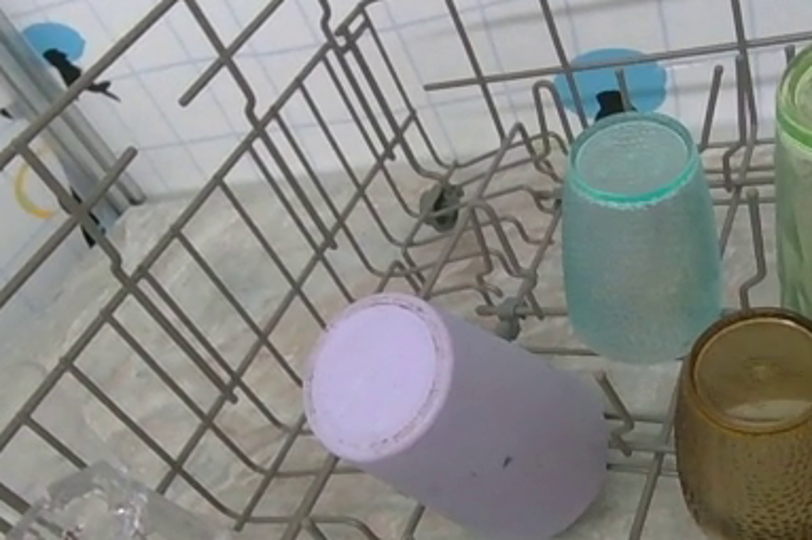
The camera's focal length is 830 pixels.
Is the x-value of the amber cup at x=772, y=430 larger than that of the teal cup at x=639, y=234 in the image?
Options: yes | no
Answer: yes
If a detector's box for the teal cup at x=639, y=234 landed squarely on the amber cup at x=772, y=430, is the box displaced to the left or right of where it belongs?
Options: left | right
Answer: right
